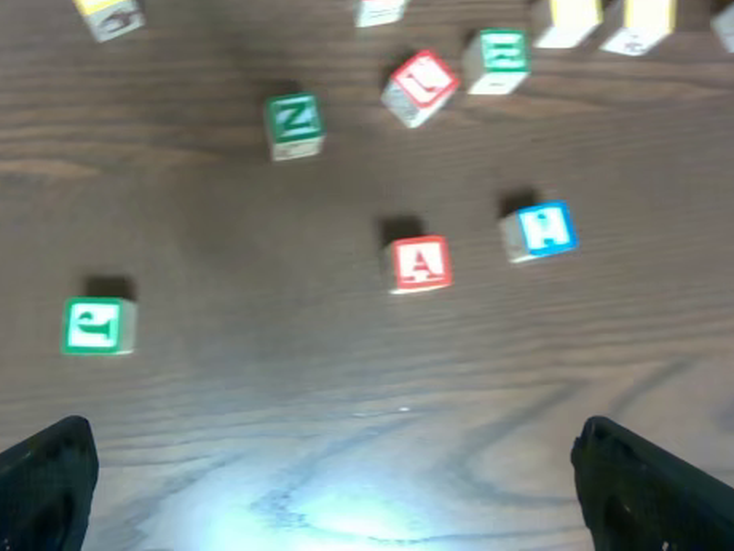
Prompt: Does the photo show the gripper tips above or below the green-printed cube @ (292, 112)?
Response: In the photo, the gripper tips are below the green-printed cube @ (292, 112).

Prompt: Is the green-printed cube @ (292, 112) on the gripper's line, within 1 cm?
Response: No.

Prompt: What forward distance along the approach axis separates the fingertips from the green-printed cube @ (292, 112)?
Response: Close to 24.4 cm.

